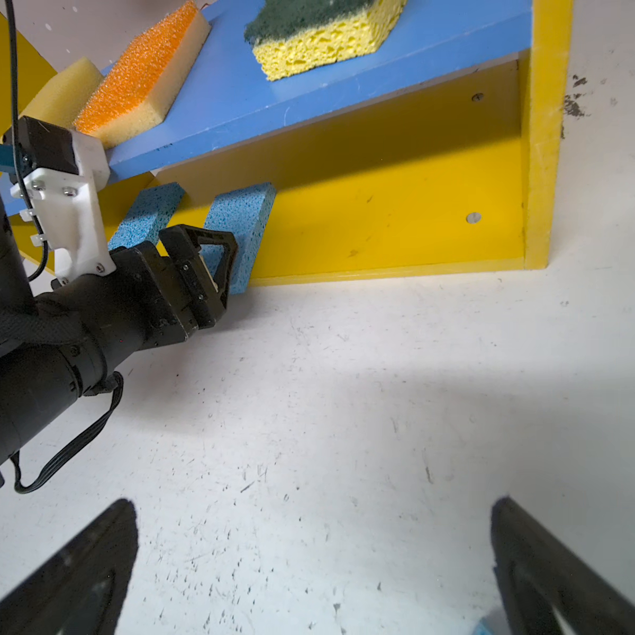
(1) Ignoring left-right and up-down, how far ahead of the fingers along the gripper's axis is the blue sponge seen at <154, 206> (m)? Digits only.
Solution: 0.397
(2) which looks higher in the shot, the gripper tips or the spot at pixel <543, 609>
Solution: the gripper tips
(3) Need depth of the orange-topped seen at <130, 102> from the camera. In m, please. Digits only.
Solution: 0.228
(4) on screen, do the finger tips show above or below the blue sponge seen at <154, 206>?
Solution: below
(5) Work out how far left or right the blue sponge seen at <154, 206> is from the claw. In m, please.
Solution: left: 0.204
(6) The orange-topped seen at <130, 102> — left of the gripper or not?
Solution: yep
